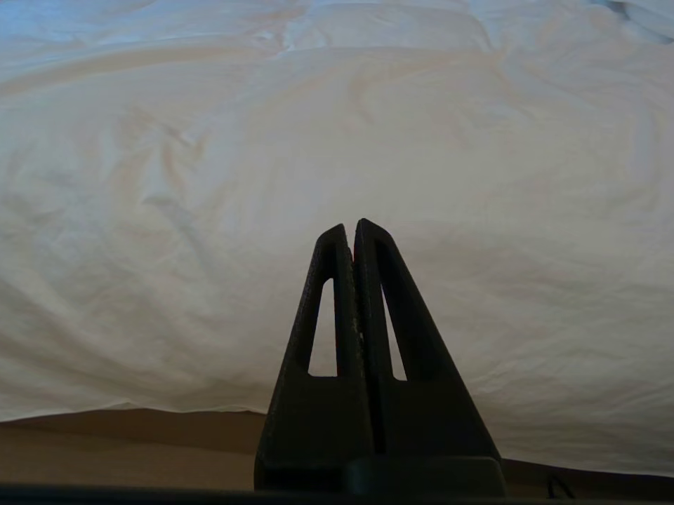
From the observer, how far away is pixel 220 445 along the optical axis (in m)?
0.783

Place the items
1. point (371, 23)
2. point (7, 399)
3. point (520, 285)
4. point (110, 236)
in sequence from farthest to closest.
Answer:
point (371, 23), point (7, 399), point (110, 236), point (520, 285)

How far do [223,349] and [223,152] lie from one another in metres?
0.179

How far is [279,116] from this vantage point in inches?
18.05

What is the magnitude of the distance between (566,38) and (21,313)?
74.8 cm

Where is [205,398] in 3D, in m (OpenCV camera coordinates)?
(-0.119, 0.132, 0.405)

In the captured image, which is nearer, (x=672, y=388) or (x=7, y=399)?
(x=672, y=388)

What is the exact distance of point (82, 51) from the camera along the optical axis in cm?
60.9

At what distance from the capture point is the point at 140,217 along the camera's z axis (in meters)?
0.383

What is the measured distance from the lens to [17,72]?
0.536 metres

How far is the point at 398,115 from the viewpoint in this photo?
0.455m

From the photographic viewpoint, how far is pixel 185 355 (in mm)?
377

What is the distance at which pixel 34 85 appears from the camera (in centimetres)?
50.7

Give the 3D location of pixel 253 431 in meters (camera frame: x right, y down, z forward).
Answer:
(-0.138, 0.296, 0.743)

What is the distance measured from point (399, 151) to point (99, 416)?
2.266 feet

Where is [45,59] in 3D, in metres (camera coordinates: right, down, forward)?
(-0.384, -0.255, 0.583)

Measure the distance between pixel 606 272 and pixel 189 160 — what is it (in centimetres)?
35.3

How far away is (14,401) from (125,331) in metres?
0.174

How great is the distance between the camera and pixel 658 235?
35.2cm

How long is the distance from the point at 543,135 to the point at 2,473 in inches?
37.58

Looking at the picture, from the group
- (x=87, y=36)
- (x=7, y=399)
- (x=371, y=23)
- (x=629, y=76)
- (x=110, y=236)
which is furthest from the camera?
(x=371, y=23)

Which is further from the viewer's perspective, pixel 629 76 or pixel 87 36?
pixel 87 36

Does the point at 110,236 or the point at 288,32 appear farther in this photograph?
the point at 288,32
